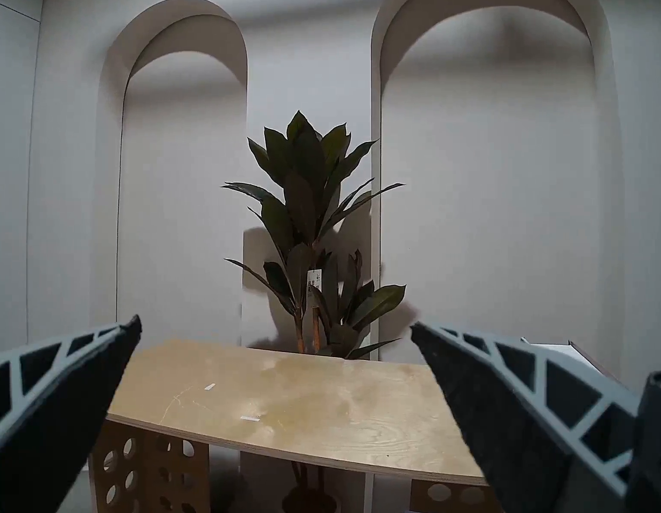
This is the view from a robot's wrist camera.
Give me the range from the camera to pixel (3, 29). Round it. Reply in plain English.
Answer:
The depth at pixel (3, 29) is 1.6 metres.
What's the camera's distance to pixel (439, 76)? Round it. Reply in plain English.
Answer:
The picture puts pixel (439, 76) at a depth of 1.6 metres.
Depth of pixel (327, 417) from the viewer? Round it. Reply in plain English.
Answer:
Looking through the camera, pixel (327, 417) is about 1.0 metres away.
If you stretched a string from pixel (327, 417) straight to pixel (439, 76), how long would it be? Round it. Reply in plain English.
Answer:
The direct distance between pixel (327, 417) and pixel (439, 76) works out to 1.3 metres.
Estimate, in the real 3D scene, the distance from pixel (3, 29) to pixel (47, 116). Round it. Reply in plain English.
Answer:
The Euclidean distance from pixel (3, 29) to pixel (47, 116) measures 0.5 metres.
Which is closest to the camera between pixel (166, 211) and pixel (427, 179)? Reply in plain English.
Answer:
For pixel (166, 211) versus pixel (427, 179), closer to the camera is pixel (427, 179).
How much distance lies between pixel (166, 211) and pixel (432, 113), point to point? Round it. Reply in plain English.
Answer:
Between pixel (166, 211) and pixel (432, 113), the distance is 1.3 metres.
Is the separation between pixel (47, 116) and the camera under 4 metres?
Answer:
Yes
